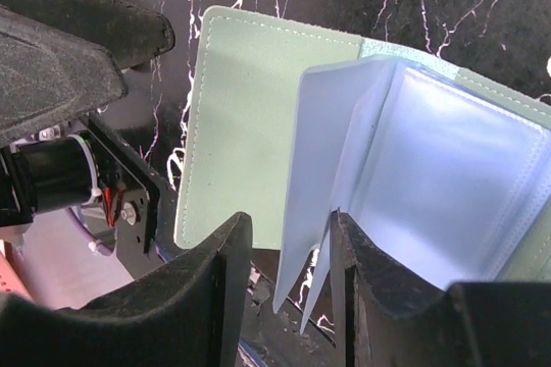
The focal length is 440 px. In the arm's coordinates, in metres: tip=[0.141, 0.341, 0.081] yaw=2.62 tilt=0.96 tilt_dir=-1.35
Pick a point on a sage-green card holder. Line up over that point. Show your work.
Sage-green card holder: pixel (260, 48)
Spot straight below the gripper: (380, 189)
Error right in the image ≈ -0.025 m
Error up in the image ≈ 0.058 m
Image right, in the arm's axes = (cos(yaw), sin(yaw)) = (cos(2.62), sin(2.62)) = (-0.867, 0.498)
Image up, in the arm's axes = (-sin(yaw), cos(yaw)) = (-0.498, -0.867)
Move = error right × image right + error up × image up = -0.025 × (-0.867, 0.498) + 0.058 × (-0.498, -0.867) = (-0.007, -0.063) m
Target = tip + move = (0.141, 0.341) + (-0.007, -0.063) = (0.134, 0.278) m
Length of the move = √((-0.007)² + (-0.063)²) = 0.063 m
Lined up before the move (within 0.02 m)? 0.063 ≥ 0.02, so no
